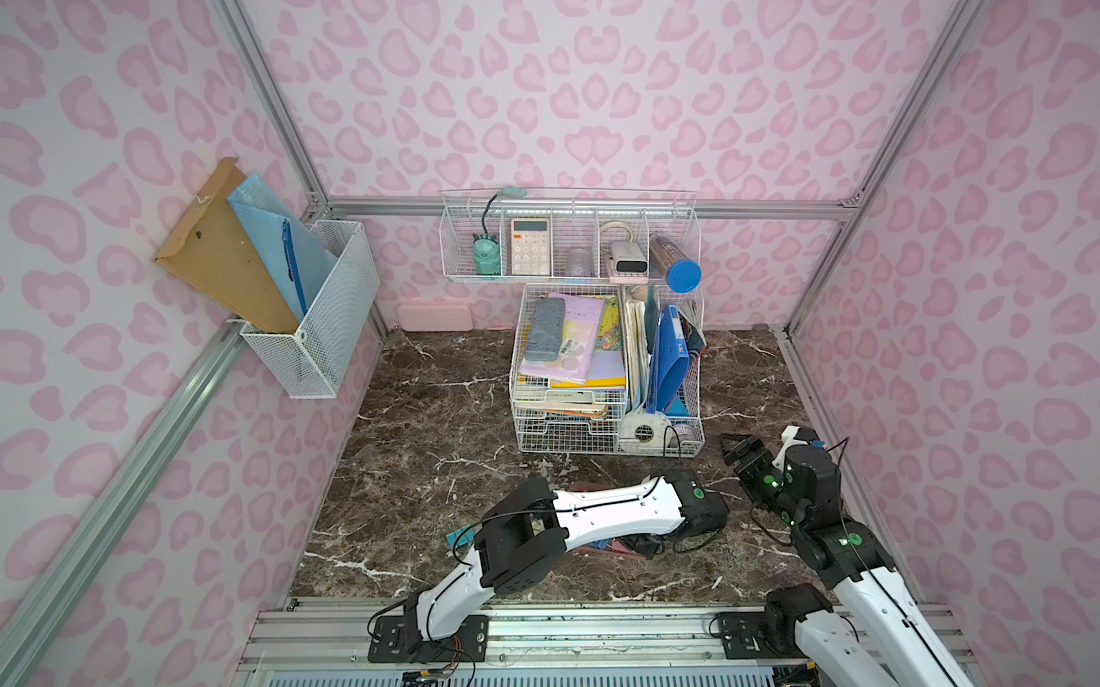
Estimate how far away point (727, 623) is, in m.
0.76
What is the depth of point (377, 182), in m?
0.94
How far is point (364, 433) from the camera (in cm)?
102.2
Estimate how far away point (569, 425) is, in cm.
102.2
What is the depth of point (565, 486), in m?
0.93
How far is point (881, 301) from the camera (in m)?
0.94
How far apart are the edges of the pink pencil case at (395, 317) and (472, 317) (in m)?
0.22
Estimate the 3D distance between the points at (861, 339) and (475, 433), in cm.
93.6
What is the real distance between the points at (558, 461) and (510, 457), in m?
0.11
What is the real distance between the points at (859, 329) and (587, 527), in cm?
87.7
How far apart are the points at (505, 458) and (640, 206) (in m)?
0.64
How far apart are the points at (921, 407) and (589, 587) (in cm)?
73.4
